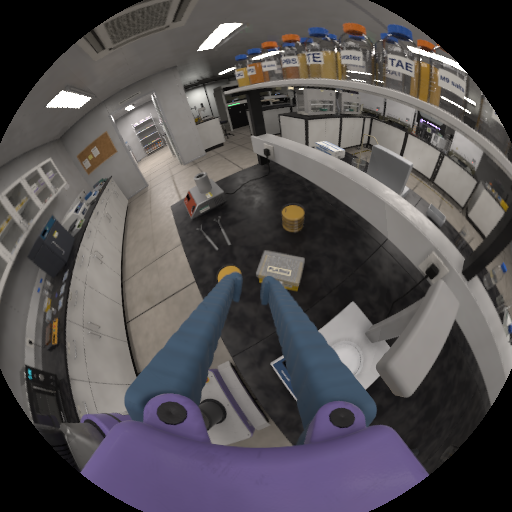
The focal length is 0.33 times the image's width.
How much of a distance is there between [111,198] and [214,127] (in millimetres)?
2930

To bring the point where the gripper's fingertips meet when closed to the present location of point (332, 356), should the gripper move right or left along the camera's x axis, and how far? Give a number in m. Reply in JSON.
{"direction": "right", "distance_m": 0.051}

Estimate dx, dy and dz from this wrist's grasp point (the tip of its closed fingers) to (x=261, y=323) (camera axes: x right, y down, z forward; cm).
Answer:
(2.4, 14.2, 17.3)

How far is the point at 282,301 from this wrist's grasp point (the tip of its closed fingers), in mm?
124

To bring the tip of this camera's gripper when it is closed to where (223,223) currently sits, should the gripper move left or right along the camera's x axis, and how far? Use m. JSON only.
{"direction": "left", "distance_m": 0.137}

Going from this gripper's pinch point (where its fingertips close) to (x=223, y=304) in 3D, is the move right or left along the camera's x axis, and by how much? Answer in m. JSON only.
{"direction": "left", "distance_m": 0.023}

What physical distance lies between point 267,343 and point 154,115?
29.383ft

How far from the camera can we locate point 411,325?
12.7cm

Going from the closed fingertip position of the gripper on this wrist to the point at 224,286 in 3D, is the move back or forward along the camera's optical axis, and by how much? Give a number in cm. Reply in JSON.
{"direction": "back", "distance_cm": 8.3}

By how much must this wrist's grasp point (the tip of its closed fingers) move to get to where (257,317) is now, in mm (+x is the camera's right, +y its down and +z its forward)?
(12, 127, 185)

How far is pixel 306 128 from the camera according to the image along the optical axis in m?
1.964

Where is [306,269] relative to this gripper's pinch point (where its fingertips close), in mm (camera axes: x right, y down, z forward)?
(177, -12, 247)

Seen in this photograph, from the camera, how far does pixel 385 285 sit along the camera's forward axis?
17.89 inches

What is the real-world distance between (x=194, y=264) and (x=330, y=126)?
307.3 centimetres

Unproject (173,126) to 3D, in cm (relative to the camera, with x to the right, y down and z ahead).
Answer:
(-182.3, -286.2, 263.2)

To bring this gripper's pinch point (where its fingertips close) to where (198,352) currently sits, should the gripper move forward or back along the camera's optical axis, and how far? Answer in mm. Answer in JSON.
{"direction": "back", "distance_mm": 225}

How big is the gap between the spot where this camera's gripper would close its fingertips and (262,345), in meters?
0.241

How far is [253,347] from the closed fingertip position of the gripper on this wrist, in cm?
24.5

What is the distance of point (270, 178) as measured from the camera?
0.887 meters

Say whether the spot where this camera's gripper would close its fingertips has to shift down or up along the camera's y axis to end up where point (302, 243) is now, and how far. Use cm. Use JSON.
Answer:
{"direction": "up", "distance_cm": 10.3}
